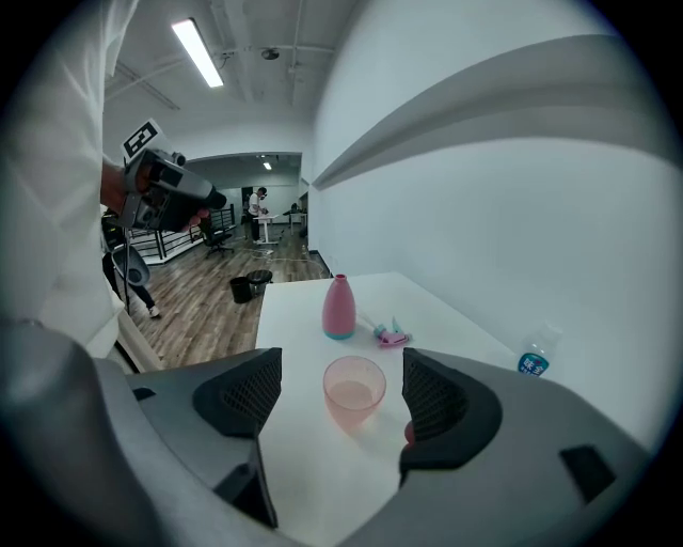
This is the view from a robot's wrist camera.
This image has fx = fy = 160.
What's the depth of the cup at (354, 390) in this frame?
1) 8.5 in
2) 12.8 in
1
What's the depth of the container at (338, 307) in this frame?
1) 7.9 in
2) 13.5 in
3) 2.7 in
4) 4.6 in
2
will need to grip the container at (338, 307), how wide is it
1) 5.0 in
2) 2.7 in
2
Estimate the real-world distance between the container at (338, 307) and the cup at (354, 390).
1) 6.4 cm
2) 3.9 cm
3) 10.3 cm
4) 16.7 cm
4
